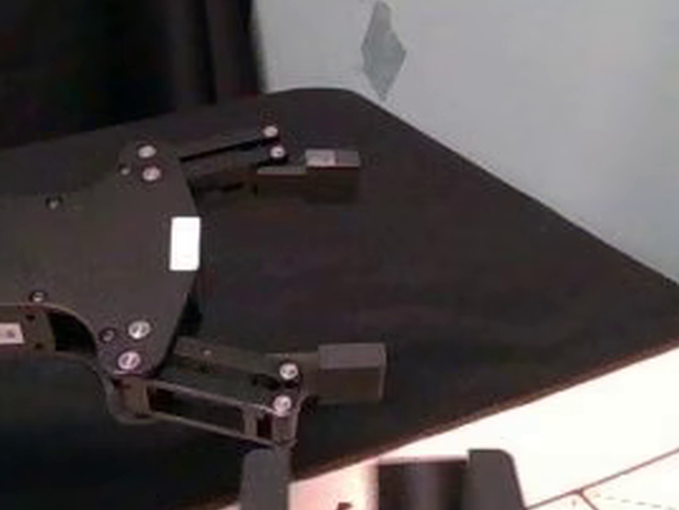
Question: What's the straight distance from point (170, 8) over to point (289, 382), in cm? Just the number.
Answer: 68.8

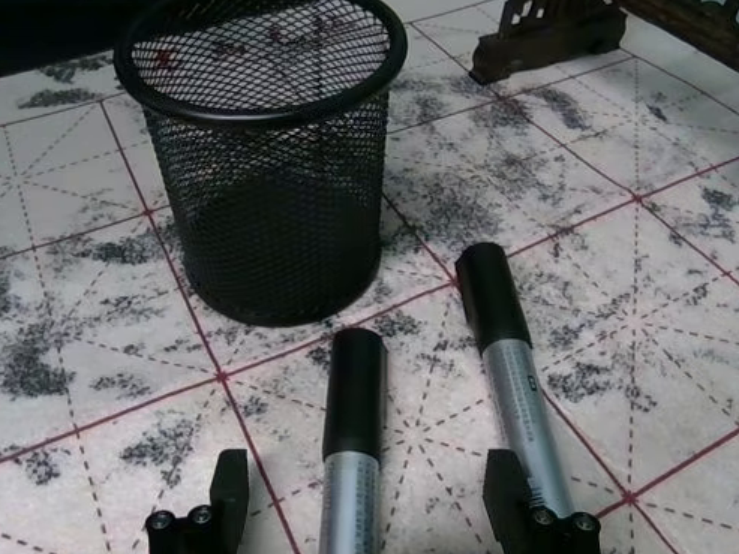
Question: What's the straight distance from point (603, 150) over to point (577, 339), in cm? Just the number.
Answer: 12.0

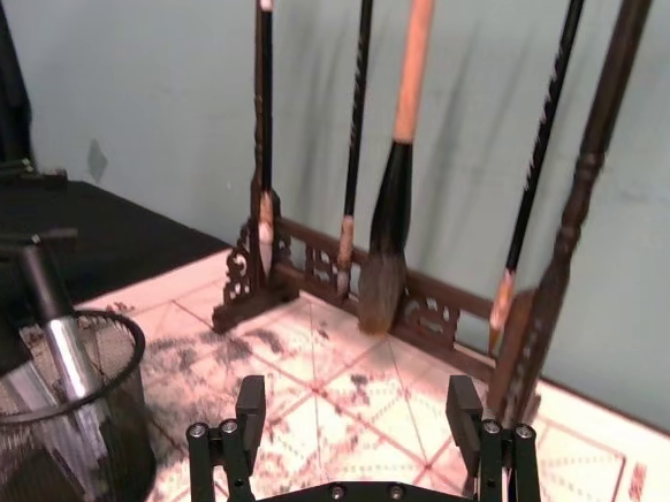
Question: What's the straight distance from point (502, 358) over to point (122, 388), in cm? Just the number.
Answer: 21.5

